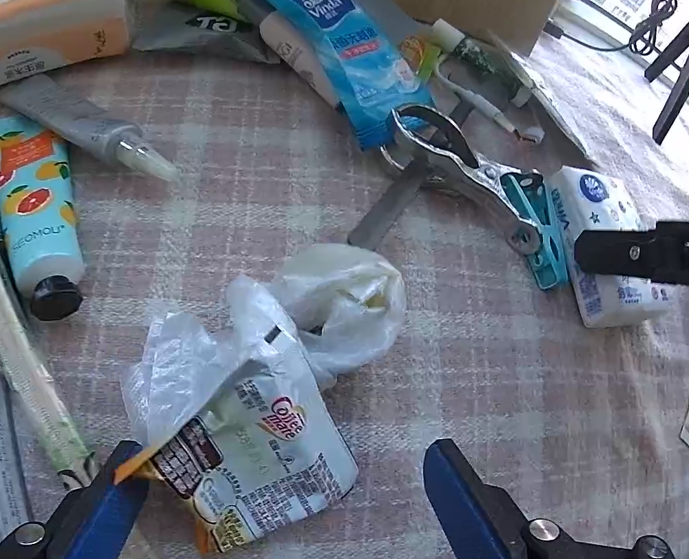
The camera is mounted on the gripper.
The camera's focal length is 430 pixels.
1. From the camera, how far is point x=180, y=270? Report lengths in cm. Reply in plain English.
Looking through the camera, point x=180, y=270 is about 13.6 centimeters away.
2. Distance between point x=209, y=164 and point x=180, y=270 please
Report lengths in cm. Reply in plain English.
The distance separating point x=209, y=164 and point x=180, y=270 is roughly 4.7 centimeters.
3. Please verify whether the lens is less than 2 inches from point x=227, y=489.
nope
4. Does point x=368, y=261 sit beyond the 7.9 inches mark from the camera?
nope
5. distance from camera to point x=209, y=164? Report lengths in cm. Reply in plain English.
The range from the camera to point x=209, y=164 is 15.5 centimeters.
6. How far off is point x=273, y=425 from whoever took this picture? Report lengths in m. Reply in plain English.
The distance from the camera to point x=273, y=425 is 0.099 meters.
